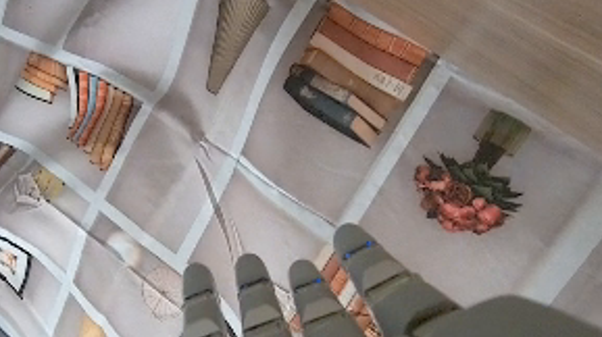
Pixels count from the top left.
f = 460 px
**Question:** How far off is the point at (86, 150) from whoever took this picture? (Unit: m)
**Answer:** Seen from the camera, the point at (86, 150) lies at a depth of 0.649 metres.

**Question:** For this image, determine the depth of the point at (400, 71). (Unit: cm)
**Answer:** Along the camera's viewing axis, the point at (400, 71) is 55.6 centimetres out.

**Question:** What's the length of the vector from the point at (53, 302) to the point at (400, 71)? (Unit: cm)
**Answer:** From the point at (53, 302) to the point at (400, 71) it is 57.6 centimetres.

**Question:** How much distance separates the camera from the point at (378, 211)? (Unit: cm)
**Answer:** In camera coordinates, the point at (378, 211) has a depth of 53.9 centimetres.

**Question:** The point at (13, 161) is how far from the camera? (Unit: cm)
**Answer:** From where the picture was taken, the point at (13, 161) is about 73.2 centimetres away.

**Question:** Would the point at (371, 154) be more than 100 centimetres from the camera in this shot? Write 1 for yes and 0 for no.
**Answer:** 0

